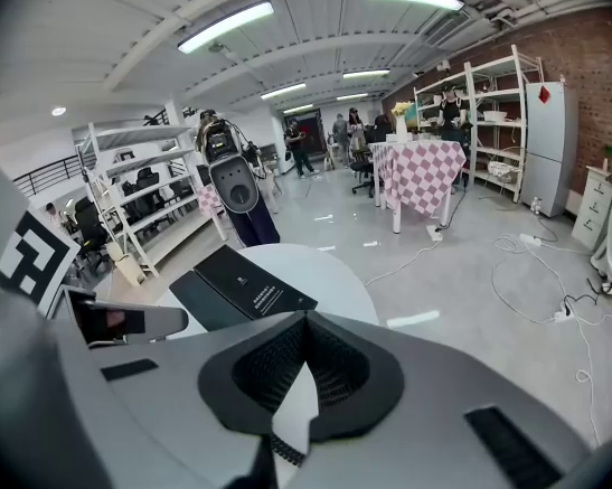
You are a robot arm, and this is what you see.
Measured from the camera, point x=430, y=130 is 2.92 m away.
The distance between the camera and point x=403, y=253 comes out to 1.25 m.
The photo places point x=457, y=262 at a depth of 1.01 m.
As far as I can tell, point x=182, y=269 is 1.76 m from the camera.
